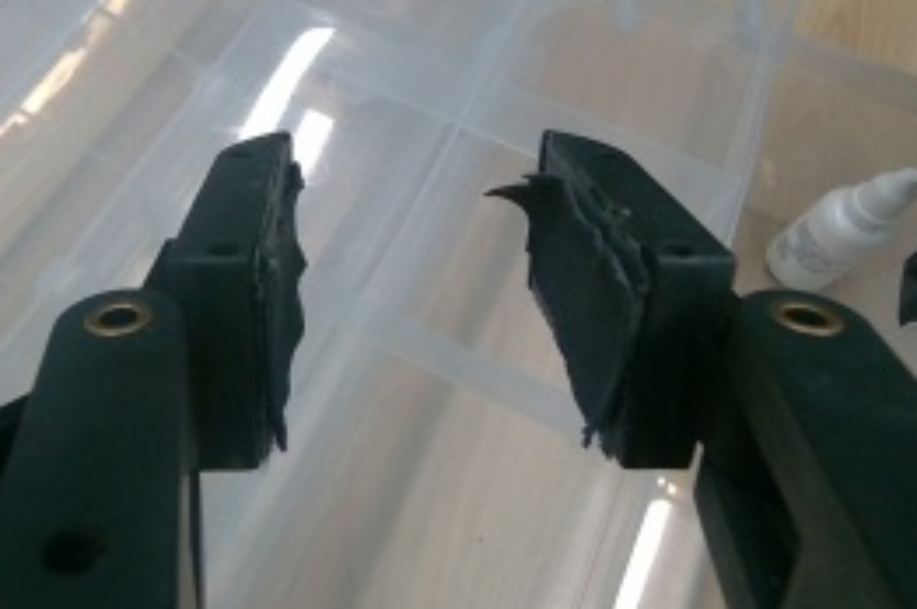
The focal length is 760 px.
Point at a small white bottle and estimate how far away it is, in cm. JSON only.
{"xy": [848, 225], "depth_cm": 31.5}
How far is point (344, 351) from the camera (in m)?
0.341
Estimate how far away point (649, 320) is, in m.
0.079
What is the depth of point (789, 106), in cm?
41.6
